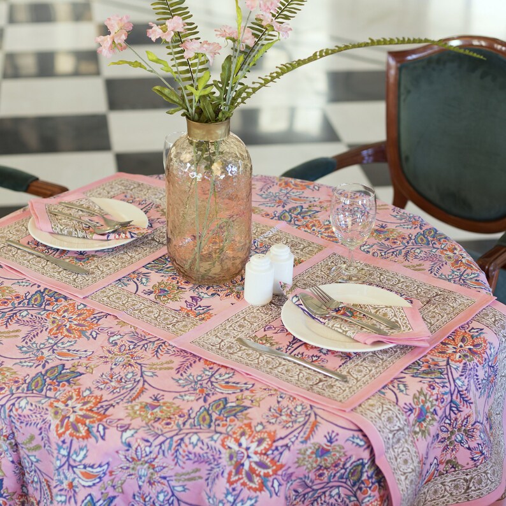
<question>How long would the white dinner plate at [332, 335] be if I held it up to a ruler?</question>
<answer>0.20 m</answer>
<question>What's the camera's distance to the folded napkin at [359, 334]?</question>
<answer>1.83 m</answer>
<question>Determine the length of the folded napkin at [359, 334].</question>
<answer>0.26 m</answer>
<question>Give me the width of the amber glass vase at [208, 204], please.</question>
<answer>0.14 m</answer>
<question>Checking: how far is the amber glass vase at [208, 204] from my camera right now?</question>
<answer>1.94 m</answer>
